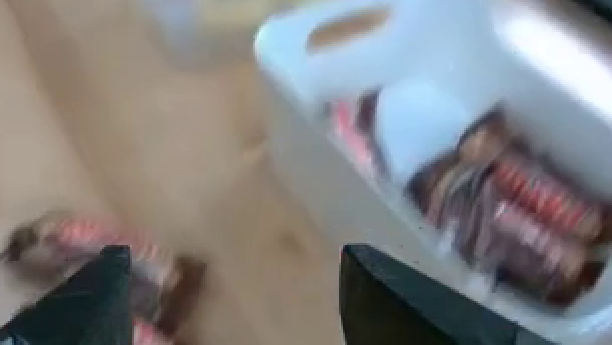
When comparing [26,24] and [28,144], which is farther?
[26,24]

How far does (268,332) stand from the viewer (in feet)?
0.99

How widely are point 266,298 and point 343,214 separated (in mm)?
56

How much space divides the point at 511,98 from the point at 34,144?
0.893 ft

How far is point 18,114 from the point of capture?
386 millimetres

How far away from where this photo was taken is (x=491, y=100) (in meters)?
0.39

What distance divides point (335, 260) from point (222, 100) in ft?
0.44

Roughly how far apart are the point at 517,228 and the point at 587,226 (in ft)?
0.12

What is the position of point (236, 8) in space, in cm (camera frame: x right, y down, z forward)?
(-4.5, -10.4, 41.1)

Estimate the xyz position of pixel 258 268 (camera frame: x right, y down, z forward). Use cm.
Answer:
(-2.5, 4.8, 32.6)

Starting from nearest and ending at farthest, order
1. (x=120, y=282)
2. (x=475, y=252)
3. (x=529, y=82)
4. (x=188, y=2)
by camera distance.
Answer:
1. (x=120, y=282)
2. (x=475, y=252)
3. (x=529, y=82)
4. (x=188, y=2)

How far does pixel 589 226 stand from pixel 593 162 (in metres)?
0.04

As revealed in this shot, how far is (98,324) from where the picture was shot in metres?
0.07

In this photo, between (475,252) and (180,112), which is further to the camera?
(180,112)

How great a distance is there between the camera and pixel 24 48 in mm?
430

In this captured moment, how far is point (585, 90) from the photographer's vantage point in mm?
431

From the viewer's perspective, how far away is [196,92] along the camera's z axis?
409 millimetres

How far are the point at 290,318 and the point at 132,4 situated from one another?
28.0cm

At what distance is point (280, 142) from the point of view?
338mm

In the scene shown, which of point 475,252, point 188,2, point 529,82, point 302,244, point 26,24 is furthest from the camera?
point 26,24

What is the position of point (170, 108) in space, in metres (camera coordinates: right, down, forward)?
(-0.085, -0.040, 0.398)

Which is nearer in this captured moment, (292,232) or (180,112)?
(292,232)

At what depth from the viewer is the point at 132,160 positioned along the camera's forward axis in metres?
0.37
